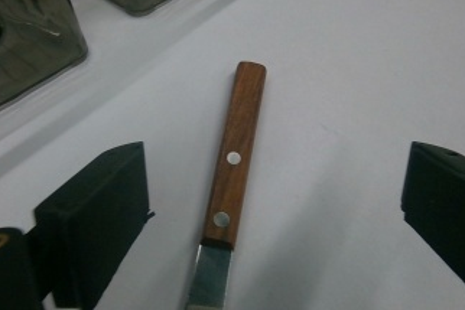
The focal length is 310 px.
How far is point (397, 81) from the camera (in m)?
0.188
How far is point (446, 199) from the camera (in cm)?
7.6
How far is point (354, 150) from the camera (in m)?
0.157
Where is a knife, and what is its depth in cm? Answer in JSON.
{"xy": [218, 241], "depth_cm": 11.6}
